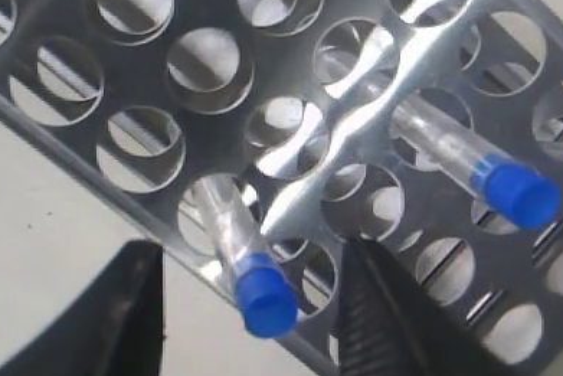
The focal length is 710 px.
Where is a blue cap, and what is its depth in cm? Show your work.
Position in the image: (517, 192)
Endpoints: (507, 217), (536, 172)
Size in pixels = sqrt((536 - 507)^2 + (217 - 172)^2) = 54 px
True size ≈ 1.1 cm
Distance from the camera = focal length * true size / size in pixels = 710 * 1.1 / 54 = 14.5 cm
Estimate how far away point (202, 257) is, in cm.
17.8
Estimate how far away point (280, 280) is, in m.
0.141
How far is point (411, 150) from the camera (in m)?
0.180
